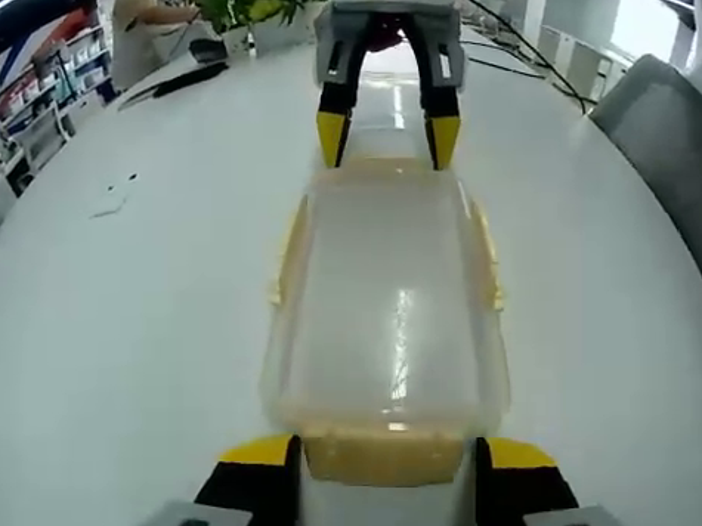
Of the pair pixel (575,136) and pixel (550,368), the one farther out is pixel (575,136).
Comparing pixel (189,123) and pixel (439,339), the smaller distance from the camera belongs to pixel (439,339).
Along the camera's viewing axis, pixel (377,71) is 41.1 centimetres out.
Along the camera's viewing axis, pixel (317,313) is 15.0 centimetres out.
